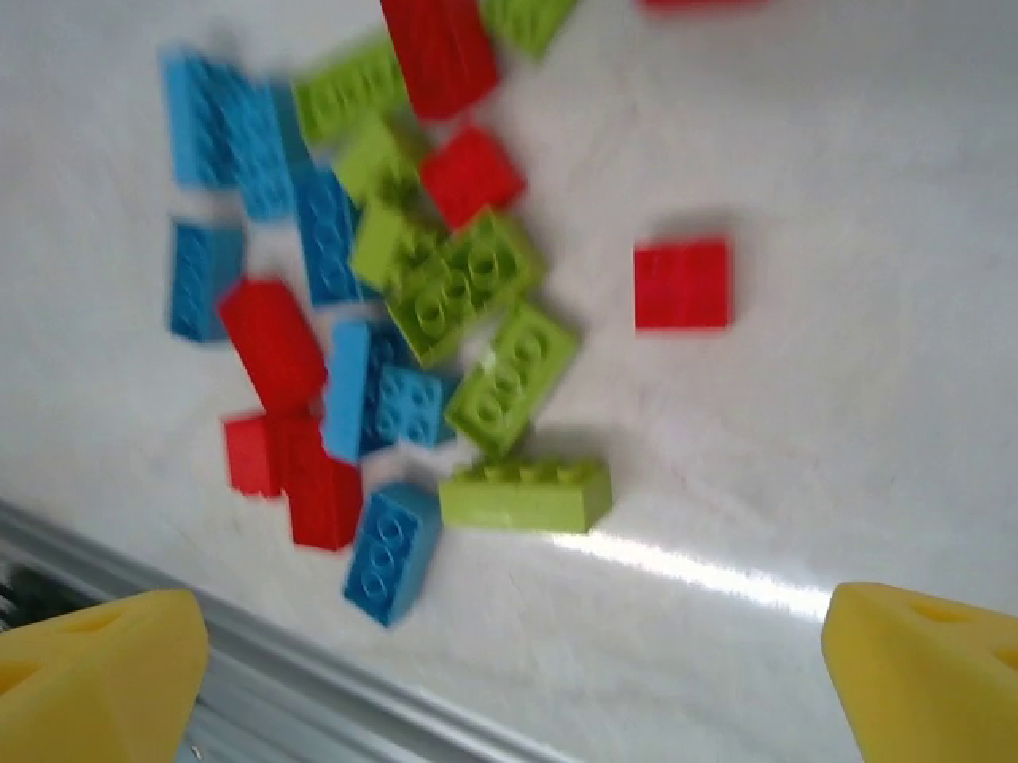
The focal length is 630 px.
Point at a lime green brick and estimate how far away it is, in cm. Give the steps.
Location: (546, 496)
Opposite edges: (439, 495), (611, 495)
Span in the image = 611 - 439 = 172 px
Physical span ≈ 7.0 cm
Distance from the camera = focal length × physical span / span in the image = 630 × 7.0 / 172 = 25.6 cm
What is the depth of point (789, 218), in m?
0.213
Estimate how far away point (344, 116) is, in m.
0.280
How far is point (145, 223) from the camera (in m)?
0.373
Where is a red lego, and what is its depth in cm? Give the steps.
Location: (468, 175)
Opposite edges: (435, 200), (504, 155)
Span in the image = √((504 - 435)² + (200 - 155)²) = 82 px
Physical span ≈ 3.3 cm
Distance from the camera = focal length × physical span / span in the image = 630 × 3.3 / 82 = 25.4 cm
